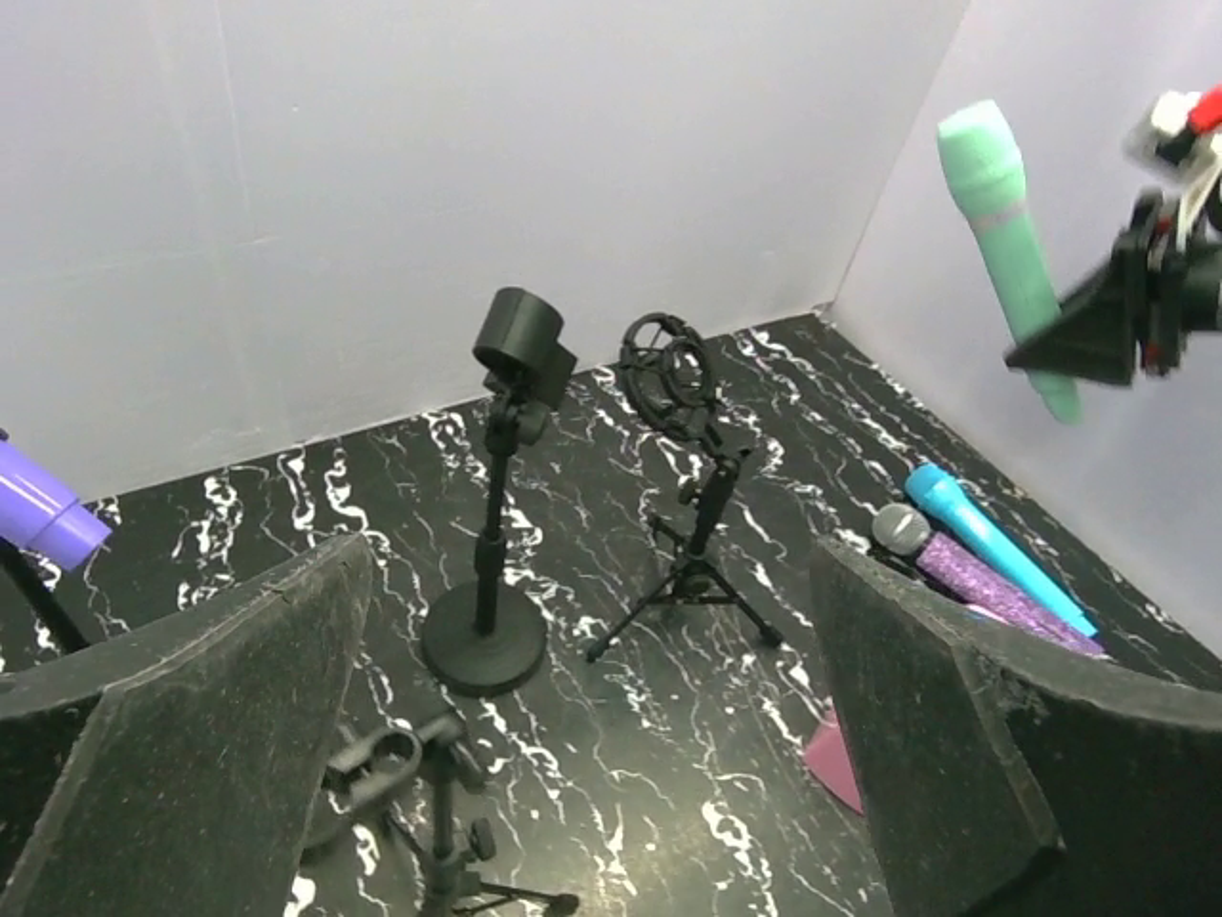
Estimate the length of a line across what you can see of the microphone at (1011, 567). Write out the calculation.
True size ~ 21.7 cm
Edges: (914, 470), (1069, 625)
Apparent size = sqrt((1069 - 914)**2 + (625 - 470)**2) = 219 px
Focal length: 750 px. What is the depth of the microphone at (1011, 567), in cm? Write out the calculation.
Depth = focal length * true size / apparent size = 750 * 21.7 / 219 = 74.3 cm
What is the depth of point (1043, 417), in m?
0.882
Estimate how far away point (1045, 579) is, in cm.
76.0
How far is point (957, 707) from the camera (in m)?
0.090
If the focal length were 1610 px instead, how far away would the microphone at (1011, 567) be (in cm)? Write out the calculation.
Depth = focal length * true size / apparent size = 1610 * 21.7 / 219 = 159.5 cm
